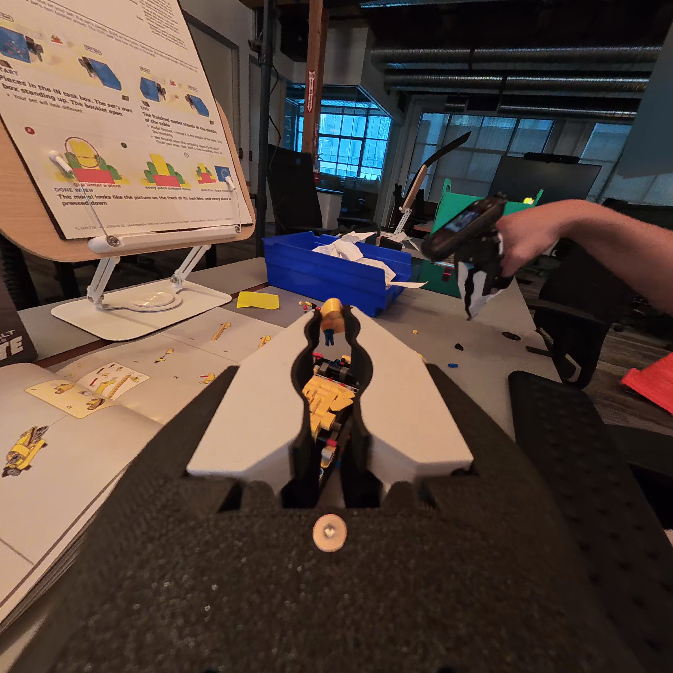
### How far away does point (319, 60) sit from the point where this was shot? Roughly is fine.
Its depth is about 366 centimetres.

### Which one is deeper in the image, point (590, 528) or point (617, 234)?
Point (617, 234) lies farther out.

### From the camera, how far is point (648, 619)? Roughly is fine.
It's roughly 17 centimetres from the lens.

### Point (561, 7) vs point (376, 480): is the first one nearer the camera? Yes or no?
no

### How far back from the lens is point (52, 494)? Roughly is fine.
About 18 centimetres.

